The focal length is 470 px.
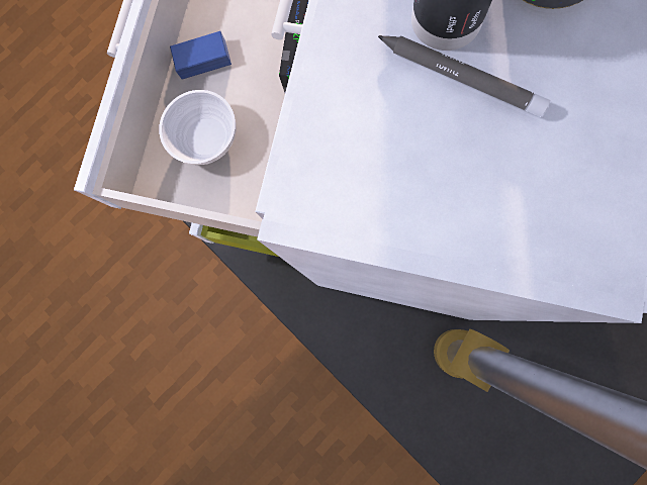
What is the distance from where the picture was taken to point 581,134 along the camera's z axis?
326 millimetres

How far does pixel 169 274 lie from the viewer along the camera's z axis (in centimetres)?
178.5

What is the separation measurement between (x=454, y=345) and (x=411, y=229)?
0.438 m

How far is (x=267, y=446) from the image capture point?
1.657 meters

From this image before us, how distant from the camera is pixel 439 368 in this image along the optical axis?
0.765 metres

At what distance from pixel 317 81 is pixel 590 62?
0.196 m

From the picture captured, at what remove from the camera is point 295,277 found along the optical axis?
0.807 m

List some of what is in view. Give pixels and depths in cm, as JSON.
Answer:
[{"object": "marker", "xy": [468, 75], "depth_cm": 32.7}, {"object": "bowl", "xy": [197, 127], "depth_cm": 54.2}, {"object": "block", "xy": [200, 55], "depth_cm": 53.8}]

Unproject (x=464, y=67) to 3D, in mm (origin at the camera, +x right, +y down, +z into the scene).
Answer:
(99, -123, 327)

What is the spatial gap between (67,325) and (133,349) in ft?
0.931

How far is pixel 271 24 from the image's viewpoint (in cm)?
56.0

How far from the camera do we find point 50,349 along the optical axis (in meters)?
1.775

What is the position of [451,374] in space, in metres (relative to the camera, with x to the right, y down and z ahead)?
(0.200, 0.207, 0.730)

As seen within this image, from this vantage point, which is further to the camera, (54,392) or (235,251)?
(54,392)

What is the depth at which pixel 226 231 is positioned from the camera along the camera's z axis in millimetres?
715

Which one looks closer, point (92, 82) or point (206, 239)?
point (206, 239)

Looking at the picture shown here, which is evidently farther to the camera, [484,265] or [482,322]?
[482,322]

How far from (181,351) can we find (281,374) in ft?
1.266
